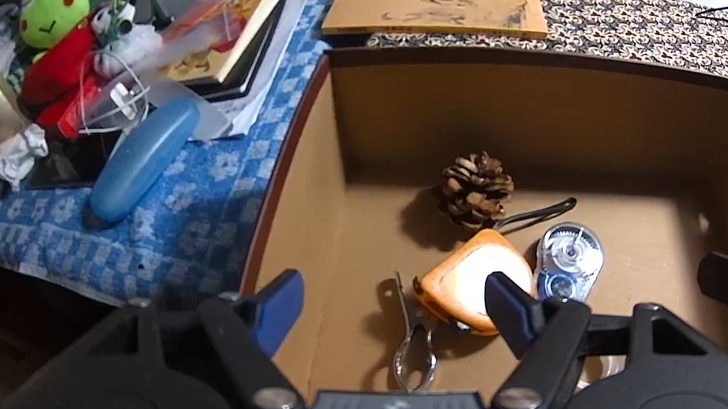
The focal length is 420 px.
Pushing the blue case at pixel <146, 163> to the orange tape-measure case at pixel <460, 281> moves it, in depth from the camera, closer
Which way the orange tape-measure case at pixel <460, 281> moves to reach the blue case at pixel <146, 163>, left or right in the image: left.
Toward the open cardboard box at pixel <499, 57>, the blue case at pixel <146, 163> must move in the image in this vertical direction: up.
